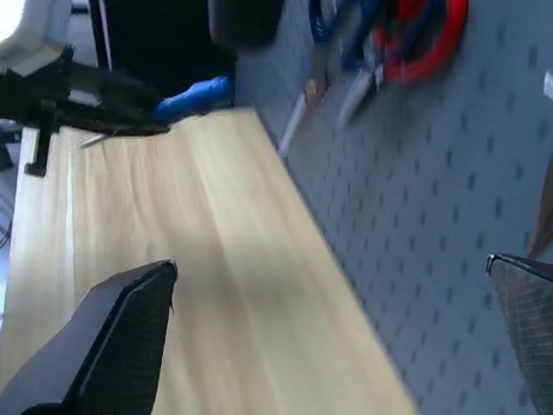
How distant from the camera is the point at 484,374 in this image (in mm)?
285

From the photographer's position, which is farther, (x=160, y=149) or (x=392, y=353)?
(x=160, y=149)

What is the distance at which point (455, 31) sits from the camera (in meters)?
0.269

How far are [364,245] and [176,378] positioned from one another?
0.622ft

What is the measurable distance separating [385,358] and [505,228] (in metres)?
0.172

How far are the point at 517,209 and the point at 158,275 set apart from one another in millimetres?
214

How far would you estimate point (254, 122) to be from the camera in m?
0.658

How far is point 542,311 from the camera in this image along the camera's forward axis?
83 mm

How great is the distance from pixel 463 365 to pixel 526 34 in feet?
0.657

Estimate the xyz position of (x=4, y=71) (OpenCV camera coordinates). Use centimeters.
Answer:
(-16.1, -8.0, 28.4)

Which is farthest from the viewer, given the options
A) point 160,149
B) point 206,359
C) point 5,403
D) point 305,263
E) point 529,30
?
point 160,149

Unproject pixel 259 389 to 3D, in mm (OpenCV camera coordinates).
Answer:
(-12, 137, 349)

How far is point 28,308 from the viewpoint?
387 millimetres

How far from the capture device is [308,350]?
0.379 meters

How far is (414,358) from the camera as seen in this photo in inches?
13.88

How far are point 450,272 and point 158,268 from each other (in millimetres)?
250

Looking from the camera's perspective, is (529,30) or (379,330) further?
(379,330)

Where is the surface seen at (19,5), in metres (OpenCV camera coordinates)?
(-0.140, -0.110, 0.263)

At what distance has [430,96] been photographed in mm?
303

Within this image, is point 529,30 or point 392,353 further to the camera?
point 392,353

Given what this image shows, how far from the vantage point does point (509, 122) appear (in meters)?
0.246

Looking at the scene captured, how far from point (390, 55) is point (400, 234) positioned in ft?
0.421

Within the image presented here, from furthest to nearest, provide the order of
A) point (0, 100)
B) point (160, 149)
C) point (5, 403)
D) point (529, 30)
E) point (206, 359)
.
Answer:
point (160, 149)
point (206, 359)
point (0, 100)
point (529, 30)
point (5, 403)
